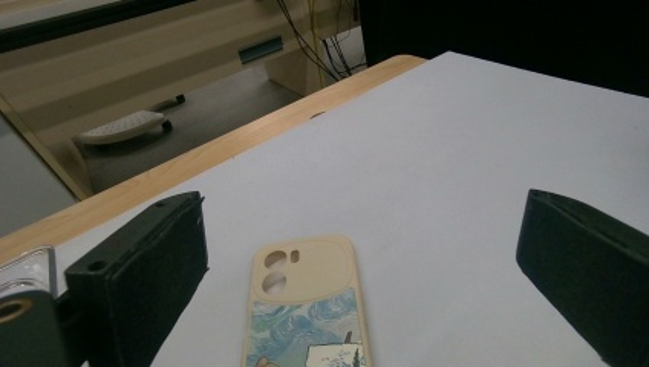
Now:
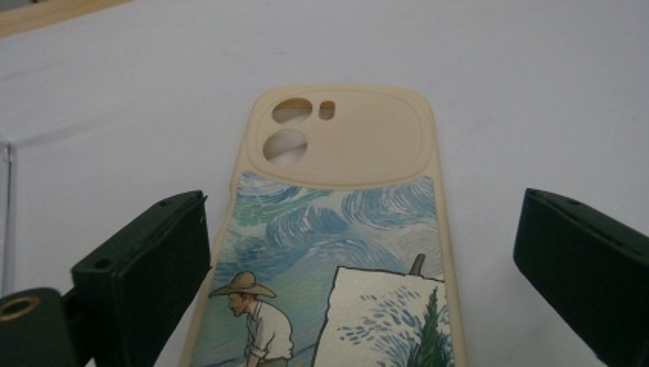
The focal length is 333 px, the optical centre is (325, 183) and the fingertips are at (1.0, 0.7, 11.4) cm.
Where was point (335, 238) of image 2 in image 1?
[306, 331]
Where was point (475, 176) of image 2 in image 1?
[381, 280]
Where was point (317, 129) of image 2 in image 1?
[290, 268]
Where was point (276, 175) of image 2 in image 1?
[271, 300]
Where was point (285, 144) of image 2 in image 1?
[274, 281]
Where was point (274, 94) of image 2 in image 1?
[264, 249]
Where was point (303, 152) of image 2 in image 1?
[284, 284]
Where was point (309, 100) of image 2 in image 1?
[284, 251]
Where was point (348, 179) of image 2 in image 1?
[309, 296]
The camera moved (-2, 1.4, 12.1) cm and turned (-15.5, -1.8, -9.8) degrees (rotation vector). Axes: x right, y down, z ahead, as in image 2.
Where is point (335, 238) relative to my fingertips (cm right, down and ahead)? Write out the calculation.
Match in image 1: (306, 331)
Lens distortion: small
Corrected for the turn = (306, 331) rotated by (15.5, 1.8, 9.8) degrees = (302, 229)
Disparity in x = 302 - 335 = -33 px
Pixels from centre = 302 - 325 = -23 px
Depth = (focal length * move right - pixels from centre * move ahead) / disparity = (333 * (-2) - (-23) * 12.1) / (-33) = (-666 - (-278.3)) / (-33) = -387.7 / (-33) = 11.7 cm
Right of the camera = (x - centre x) * depth / focal length = (335 - 325) * 11.7 / 333 = 0.4 cm
Down from the camera = (y - centre y) * depth / focal length = (238 - 183) * 11.7 / 333 = 1.9 cm
Offset = (right, down, depth) - fingertips = (0.4, 1.9, 11.7) - (1.0, 0.7, 11.4) = (-0.6, 1.2, 0.3) cm
Would closing now pinch that exact spot? maybe
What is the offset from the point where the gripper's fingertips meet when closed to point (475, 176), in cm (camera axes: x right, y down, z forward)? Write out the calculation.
Match in image 1: (381, 280)
Lens distortion: small
Corrected for the turn = (381, 280) rotated by (15.5, 1.8, 9.8) degrees = (380, 197)
Disparity in x = 380 - 475 = -95 px
Pixels from centre = 380 - 325 = 55 px
Depth = (focal length * move right - pixels from centre * move ahead) / disparity = (333 * (-2) - 55 * 12.1) / (-95) = (-666 - 665.5) / (-95) = -1331.5 / (-95) = 14.0 cm
Right of the camera = (x - centre x) * depth / focal length = (475 - 325) * 14.0 / 333 = 6.3 cm
Down from the camera = (y - centre y) * depth / focal length = (176 - 183) * 14.0 / 333 = -0.3 cm
Offset = (right, down, depth) - fingertips = (6.3, -0.3, 14.0) - (1.0, 0.7, 11.4) = (5.3, -1.0, 2.6) cm
Would closing now pinch that exact spot? no
